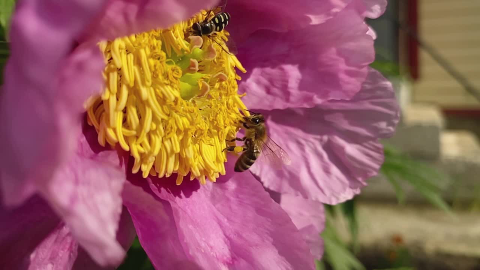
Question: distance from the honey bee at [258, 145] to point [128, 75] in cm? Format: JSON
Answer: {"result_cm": 4.6}

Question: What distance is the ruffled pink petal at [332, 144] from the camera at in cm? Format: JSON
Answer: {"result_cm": 15.7}

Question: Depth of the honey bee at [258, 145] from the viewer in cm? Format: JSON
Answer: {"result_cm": 16.3}

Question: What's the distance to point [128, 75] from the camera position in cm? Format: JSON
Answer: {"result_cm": 12.6}

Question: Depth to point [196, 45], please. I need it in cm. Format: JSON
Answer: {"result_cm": 13.9}

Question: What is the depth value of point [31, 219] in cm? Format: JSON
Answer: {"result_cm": 12.2}

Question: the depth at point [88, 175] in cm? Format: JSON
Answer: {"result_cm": 11.2}

